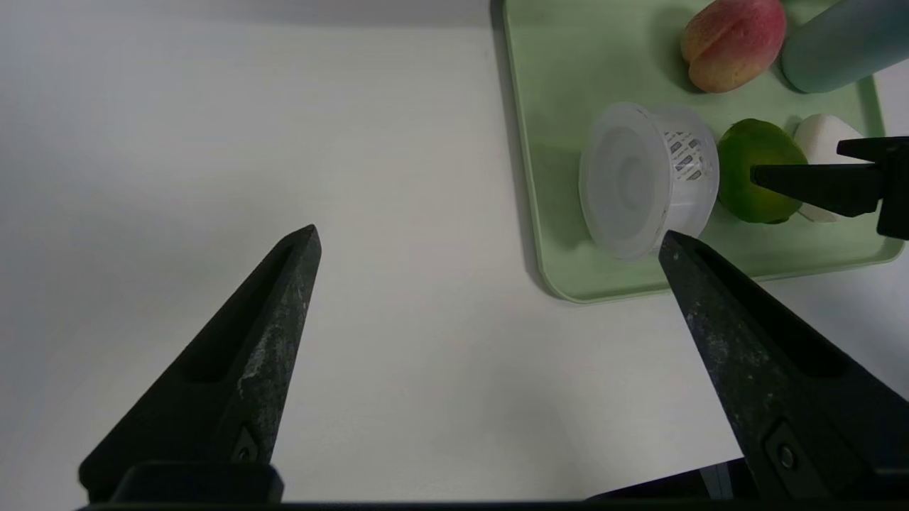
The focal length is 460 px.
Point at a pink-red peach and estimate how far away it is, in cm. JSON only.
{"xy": [733, 36], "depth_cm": 34.4}
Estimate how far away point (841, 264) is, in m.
0.420
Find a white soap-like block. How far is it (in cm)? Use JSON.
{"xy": [822, 130], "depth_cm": 40.1}
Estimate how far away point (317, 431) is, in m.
0.294
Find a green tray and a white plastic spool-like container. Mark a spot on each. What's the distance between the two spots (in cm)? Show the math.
Green tray: pixel (594, 54), depth ≈ 38.3 cm
White plastic spool-like container: pixel (648, 183), depth ≈ 27.9 cm
Difference in the image plane ≈ 12.6 cm
Depth difference = 38.3 - 27.9 = 10.4 cm
Total distance = sqrt(difference in the image plane^2 + depth difference^2) = sqrt(12.6^2 + 10.4^2) = 16.3 cm
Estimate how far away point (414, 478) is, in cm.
30.5
